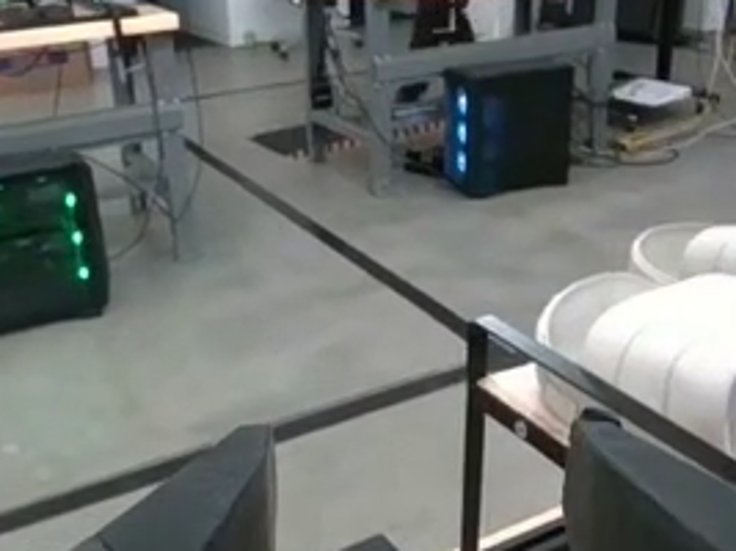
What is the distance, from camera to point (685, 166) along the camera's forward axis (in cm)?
399.2

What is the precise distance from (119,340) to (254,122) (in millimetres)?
2512

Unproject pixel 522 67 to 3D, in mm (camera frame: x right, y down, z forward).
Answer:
(603, -819, 3578)

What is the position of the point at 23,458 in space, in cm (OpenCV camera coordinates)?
(-84.9, 45.1, 214.5)

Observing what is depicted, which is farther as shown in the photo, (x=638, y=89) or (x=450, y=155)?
(x=638, y=89)

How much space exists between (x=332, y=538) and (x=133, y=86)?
203.4 centimetres

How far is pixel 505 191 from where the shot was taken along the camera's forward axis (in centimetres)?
373.2

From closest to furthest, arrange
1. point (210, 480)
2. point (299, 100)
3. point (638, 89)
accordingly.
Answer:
point (210, 480), point (638, 89), point (299, 100)

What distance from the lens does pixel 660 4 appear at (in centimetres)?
486.0

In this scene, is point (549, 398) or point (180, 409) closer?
point (549, 398)

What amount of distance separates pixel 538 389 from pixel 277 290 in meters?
2.653

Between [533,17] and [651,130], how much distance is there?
0.879 metres

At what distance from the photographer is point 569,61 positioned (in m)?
3.674

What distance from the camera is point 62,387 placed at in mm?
2461

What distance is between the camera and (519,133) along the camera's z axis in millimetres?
3642

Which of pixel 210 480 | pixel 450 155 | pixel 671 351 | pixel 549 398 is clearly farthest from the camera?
pixel 450 155

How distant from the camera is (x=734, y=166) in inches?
156.15

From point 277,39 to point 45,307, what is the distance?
3654mm

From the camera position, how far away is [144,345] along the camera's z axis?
2654mm

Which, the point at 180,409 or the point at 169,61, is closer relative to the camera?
the point at 180,409

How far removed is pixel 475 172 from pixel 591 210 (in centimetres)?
48.2

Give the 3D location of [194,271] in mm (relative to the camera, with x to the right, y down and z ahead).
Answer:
(-622, -14, 3164)

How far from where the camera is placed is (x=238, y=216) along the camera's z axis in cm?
365.3
